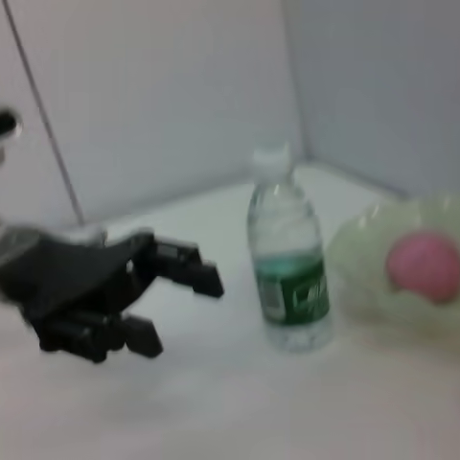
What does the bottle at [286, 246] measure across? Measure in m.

0.058 meters

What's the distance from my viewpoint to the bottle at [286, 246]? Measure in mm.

460 millimeters

